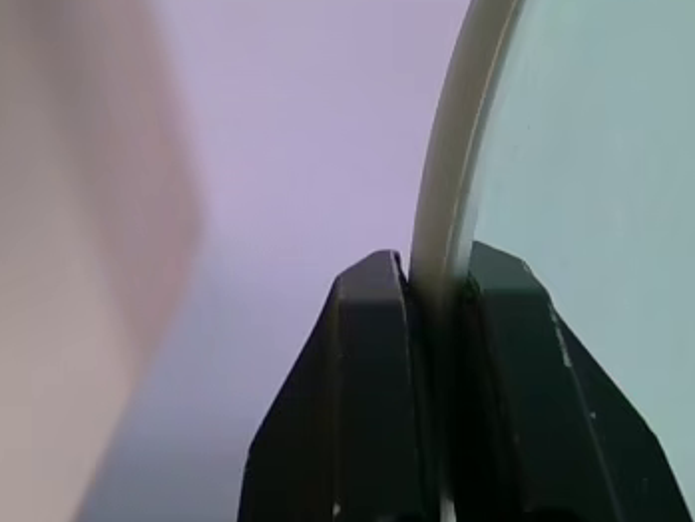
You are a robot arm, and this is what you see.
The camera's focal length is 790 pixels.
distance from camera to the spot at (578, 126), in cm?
11.3 cm.
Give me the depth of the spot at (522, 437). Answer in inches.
2.6 in.
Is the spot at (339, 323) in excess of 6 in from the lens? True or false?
False.
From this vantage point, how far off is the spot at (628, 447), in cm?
6.7 cm.
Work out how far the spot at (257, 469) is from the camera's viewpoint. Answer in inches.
2.6 in.
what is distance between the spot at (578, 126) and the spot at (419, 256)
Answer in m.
0.044 m.
